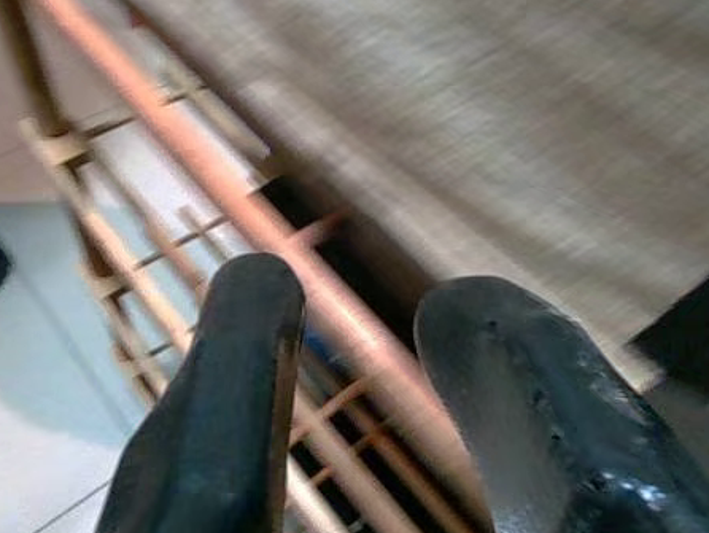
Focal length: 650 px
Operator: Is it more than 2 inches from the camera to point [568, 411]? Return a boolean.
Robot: true
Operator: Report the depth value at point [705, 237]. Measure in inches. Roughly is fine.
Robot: 4
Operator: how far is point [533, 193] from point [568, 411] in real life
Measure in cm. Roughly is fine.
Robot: 7
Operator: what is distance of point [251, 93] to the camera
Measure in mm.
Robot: 192
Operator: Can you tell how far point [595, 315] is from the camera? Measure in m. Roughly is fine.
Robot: 0.14
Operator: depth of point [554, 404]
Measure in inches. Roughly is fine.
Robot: 3
